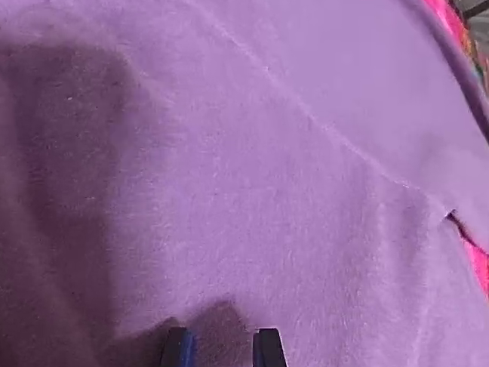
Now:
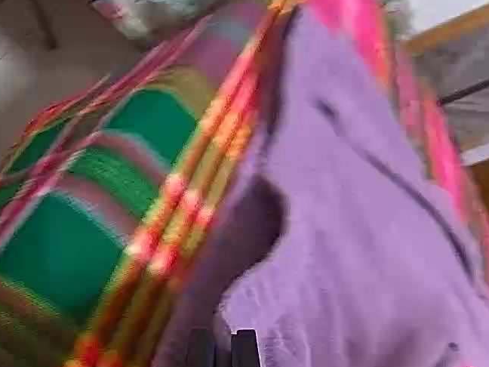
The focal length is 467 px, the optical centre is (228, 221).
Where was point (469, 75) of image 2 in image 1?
out of view
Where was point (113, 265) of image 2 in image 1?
out of view
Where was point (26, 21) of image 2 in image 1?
out of view
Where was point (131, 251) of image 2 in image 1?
out of view
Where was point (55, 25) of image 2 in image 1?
out of view
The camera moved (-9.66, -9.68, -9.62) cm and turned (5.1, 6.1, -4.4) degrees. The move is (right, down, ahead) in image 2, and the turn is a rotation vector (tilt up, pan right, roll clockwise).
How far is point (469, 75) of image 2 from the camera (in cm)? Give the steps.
Same point in image 1: out of view, so can't triangulate
Estimated depth: about 171.0 cm
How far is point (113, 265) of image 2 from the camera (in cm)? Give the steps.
Same point in image 1: out of view, so can't triangulate
Estimated depth: about 15.5 cm
